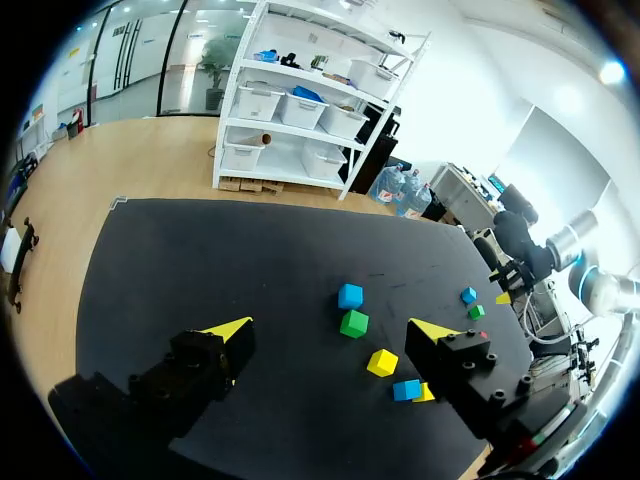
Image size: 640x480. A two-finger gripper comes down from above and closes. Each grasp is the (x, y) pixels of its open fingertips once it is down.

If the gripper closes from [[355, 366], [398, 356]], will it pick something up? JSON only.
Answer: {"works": true}

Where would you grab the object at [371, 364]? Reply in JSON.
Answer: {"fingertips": [[360, 356], [396, 372]]}

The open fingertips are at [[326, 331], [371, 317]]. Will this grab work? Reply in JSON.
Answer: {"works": true}

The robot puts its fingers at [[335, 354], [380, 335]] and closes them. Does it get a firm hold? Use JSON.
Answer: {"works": false, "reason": "slips"}

